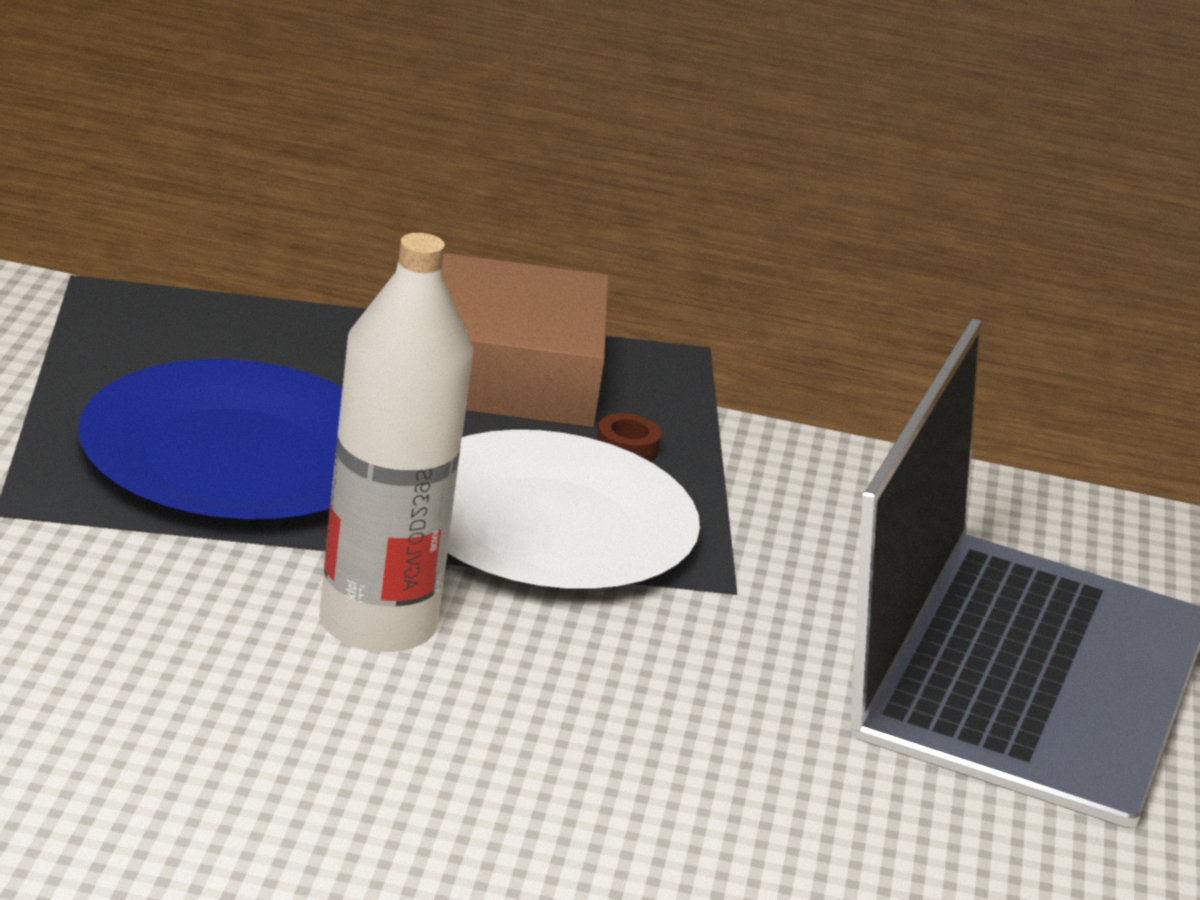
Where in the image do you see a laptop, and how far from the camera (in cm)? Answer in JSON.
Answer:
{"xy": [1004, 635], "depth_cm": 217.6}

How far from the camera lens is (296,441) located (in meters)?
2.293

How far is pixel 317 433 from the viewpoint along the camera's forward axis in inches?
90.77

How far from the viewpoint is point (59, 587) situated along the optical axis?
207.8cm

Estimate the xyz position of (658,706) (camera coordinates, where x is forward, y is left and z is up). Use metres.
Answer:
(2.051, -0.042, -0.186)

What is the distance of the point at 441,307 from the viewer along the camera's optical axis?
1954mm

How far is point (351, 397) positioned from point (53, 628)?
0.278 m

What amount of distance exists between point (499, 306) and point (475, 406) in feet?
0.301

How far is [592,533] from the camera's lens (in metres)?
2.233

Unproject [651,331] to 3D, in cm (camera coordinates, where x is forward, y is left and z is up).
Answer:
(407.9, -7.4, 17.0)

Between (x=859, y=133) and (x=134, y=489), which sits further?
(x=859, y=133)

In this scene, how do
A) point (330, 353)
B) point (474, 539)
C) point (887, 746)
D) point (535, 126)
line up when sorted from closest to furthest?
point (887, 746) < point (474, 539) < point (330, 353) < point (535, 126)

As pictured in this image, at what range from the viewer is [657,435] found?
92.59 inches

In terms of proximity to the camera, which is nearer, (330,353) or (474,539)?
(474,539)

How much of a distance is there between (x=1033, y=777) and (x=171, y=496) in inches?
27.01

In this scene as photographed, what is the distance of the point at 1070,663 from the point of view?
7.062 feet

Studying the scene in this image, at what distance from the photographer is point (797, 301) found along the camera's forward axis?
4.228 m

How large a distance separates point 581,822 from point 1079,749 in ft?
1.268
